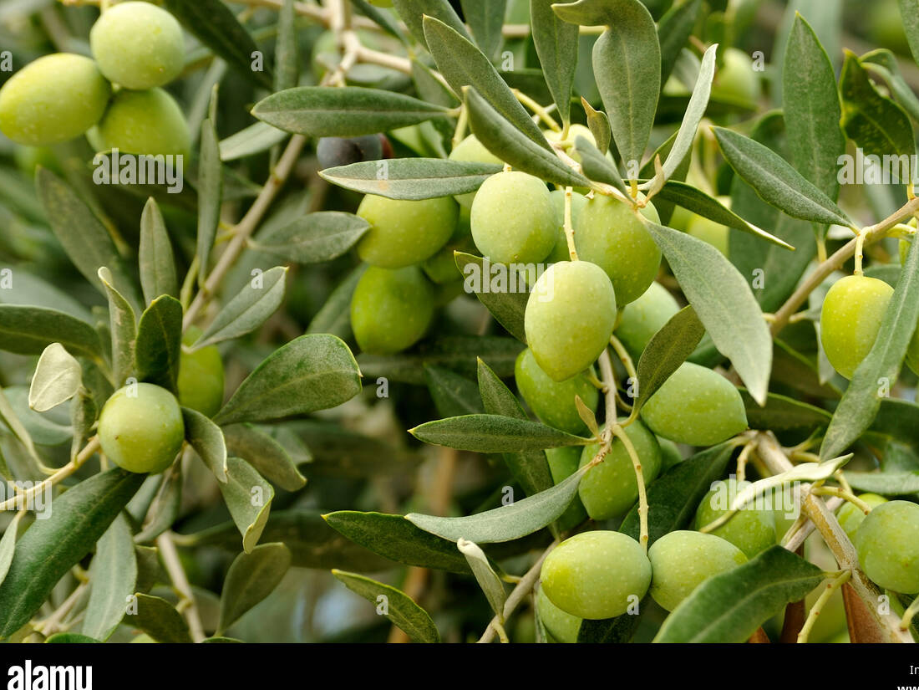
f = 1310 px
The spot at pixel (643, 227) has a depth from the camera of 269 mm.
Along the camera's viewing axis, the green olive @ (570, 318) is 256 mm out.
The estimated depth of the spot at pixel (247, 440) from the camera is 331 mm.
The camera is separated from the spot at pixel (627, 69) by 276 mm.
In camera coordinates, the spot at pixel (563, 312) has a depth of 255 mm.
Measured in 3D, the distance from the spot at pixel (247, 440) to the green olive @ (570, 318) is 113 mm.
